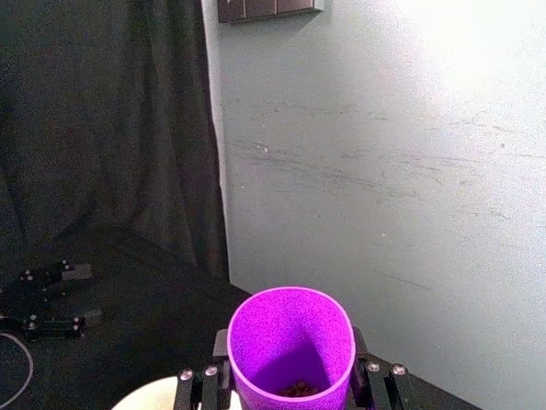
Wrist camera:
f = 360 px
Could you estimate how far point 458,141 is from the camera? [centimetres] Roughly 61.7 centimetres from the viewpoint.
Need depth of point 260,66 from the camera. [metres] Estimated at 0.843 metres.
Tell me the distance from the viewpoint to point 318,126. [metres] Depth: 0.783 metres.
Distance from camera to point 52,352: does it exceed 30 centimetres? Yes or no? Yes
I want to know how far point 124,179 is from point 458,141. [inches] I'd say 29.1 inches.
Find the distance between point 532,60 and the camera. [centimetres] Around 52.9 centimetres.
